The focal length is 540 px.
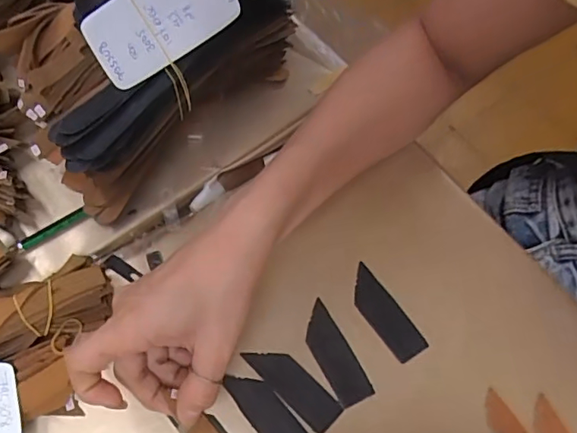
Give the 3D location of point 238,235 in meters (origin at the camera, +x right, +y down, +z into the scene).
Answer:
(-0.028, 0.010, 0.296)

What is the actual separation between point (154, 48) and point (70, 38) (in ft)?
0.209

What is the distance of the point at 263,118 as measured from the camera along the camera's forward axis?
420 mm

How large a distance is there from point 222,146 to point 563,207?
0.268 m

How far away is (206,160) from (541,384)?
258mm

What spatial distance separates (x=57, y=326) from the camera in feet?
1.071

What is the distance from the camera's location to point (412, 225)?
1.287ft

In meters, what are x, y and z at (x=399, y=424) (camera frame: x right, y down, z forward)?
(0.064, 0.124, 0.341)

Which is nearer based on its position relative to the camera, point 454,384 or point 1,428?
point 1,428

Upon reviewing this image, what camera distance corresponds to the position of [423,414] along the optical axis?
346 millimetres

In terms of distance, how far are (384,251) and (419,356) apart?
0.071 meters

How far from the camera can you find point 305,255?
373mm

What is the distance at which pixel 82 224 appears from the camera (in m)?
0.367

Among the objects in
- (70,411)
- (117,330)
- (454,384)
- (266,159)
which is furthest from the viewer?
(266,159)

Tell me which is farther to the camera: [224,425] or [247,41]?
[247,41]

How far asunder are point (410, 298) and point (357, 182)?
8.4 centimetres

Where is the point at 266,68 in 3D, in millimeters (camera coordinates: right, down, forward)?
(-19, -115, 423)

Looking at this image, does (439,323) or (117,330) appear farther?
(439,323)

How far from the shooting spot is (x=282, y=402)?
34.2 centimetres

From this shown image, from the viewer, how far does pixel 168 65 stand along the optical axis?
35.0cm

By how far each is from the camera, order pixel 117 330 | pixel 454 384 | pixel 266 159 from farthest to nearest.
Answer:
pixel 266 159 > pixel 454 384 > pixel 117 330

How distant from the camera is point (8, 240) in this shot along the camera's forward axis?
361 mm

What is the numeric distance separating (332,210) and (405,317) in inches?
3.26
